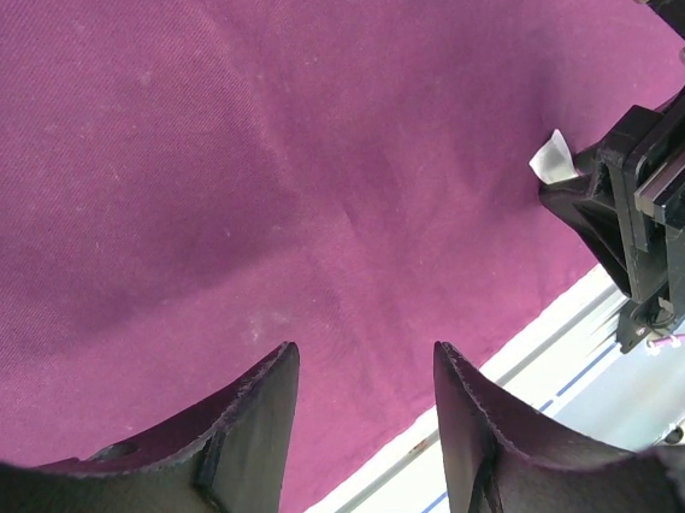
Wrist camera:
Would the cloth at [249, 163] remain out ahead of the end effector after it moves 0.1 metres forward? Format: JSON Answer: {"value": false}
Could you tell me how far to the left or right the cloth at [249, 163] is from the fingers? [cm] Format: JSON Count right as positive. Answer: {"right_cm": -3.9}
